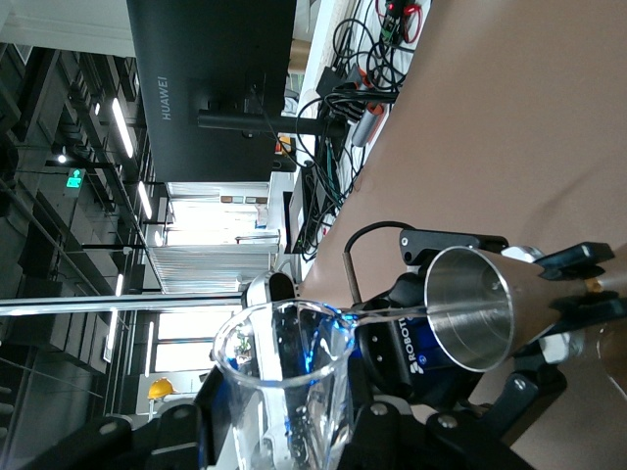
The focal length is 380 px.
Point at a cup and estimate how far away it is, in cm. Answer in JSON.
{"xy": [281, 352], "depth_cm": 16.1}
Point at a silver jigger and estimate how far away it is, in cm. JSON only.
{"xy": [488, 301], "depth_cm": 18.1}
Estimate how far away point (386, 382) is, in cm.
25.1
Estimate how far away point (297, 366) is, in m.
0.161
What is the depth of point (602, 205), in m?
0.265
